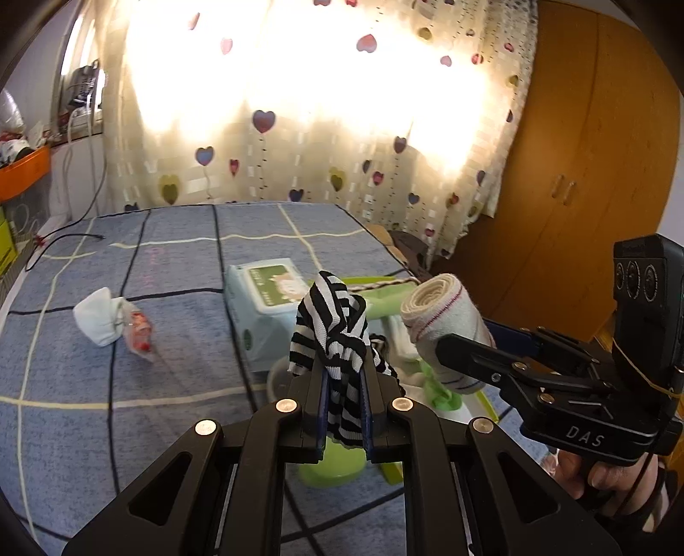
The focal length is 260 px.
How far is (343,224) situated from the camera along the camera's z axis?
0.612 meters

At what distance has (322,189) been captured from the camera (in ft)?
2.490

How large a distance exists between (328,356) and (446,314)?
72mm

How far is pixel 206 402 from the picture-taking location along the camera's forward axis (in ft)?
0.735

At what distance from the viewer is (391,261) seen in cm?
51.5

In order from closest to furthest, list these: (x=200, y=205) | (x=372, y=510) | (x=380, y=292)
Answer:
(x=372, y=510) → (x=380, y=292) → (x=200, y=205)

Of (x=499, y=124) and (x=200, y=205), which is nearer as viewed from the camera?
(x=200, y=205)

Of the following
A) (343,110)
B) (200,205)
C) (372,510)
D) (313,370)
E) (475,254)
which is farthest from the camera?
(475,254)

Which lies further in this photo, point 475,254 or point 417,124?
point 475,254

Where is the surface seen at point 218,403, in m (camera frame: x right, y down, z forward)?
(-0.123, 0.118, 0.227)

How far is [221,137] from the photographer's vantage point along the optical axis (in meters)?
0.501

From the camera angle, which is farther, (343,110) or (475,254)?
(475,254)

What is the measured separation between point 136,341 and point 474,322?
12.31 inches

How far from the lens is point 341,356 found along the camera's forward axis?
0.343 ft

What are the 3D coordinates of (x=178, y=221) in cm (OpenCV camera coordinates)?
(-33.6, -13.7, 46.2)

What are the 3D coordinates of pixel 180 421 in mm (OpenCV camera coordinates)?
(-156, 131, 197)

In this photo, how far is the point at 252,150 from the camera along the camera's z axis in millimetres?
601

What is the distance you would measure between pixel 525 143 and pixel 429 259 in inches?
26.71

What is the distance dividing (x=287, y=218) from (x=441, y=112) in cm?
67.1

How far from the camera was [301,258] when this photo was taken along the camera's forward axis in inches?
18.26

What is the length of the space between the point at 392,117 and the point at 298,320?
0.829m

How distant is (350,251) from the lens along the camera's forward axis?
1.728ft

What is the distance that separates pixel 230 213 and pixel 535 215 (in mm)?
1014
